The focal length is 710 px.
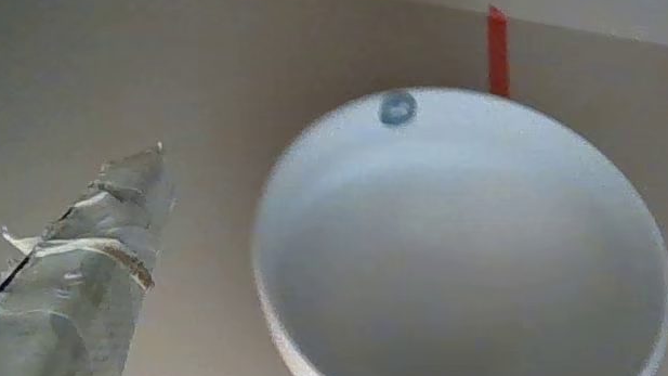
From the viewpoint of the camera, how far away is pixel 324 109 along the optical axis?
29.6 centimetres

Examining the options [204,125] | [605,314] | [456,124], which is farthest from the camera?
[204,125]

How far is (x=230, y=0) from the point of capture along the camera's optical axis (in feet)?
1.09

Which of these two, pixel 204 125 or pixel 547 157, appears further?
pixel 204 125

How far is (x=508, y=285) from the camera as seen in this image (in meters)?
0.22

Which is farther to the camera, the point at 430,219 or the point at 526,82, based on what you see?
the point at 526,82

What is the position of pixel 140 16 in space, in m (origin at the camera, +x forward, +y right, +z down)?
(0.318, -0.085, -0.075)

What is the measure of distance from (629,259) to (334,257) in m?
0.09

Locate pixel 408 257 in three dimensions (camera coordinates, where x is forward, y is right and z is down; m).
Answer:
(0.233, 0.025, 0.023)

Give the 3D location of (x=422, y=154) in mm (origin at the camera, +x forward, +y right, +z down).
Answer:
(234, 30, -11)

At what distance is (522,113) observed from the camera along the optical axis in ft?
0.74

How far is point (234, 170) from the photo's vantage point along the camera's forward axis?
0.885 ft

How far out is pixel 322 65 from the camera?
0.31 metres

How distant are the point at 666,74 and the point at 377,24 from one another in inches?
5.51

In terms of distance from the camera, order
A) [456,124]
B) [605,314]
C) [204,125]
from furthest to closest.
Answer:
1. [204,125]
2. [456,124]
3. [605,314]

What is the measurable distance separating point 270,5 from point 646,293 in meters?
0.21

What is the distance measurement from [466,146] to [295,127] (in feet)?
0.26

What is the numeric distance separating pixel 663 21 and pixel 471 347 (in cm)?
20.9

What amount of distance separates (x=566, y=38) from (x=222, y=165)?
7.22 inches

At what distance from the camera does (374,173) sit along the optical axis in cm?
22.5

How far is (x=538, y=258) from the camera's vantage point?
8.69 inches

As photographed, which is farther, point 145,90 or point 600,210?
point 145,90

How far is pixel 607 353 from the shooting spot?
18.4 cm
